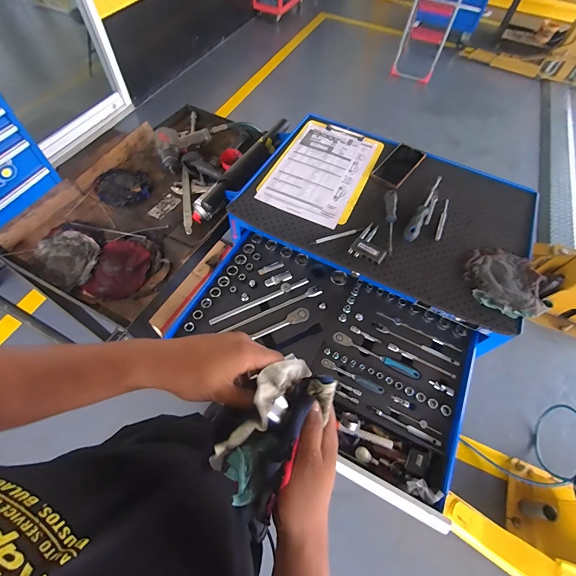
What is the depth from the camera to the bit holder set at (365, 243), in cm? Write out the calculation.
Opposite edges: (378, 226), (354, 257)
Real span across the line of sight ≈ 8.9 cm
Span in the image = √((378 − 354)² + (257 − 226)²) = 39 px
Focal length ≈ 300 px
Distance from the camera = focal length × real span / span in the image = 300 × 8.9 / 39 = 68.5 cm
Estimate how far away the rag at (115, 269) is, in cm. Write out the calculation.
Opposite edges: (136, 240), (102, 301)
Real span across the line of sight ≈ 18.0 cm
Span in the image = √((136 − 102)² + (301 − 240)²) = 70 px
Distance from the camera = focal length × real span / span in the image = 300 × 18.0 / 70 = 77.1 cm
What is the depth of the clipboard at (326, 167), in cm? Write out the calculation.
Opposite edges: (339, 127), (295, 216)
Real span across the line of sight ≈ 26.6 cm
Span in the image = √((339 − 295)² + (216 − 127)²) = 99 px
Distance from the camera = focal length × real span / span in the image = 300 × 26.6 / 99 = 80.6 cm
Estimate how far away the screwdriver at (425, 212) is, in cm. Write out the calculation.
Opposite edges: (442, 178), (405, 240)
Real span across the line of sight ≈ 17.8 cm
Span in the image = √((442 − 405)² + (240 − 178)²) = 72 px
Distance from the camera = focal length × real span / span in the image = 300 × 17.8 / 72 = 74.2 cm
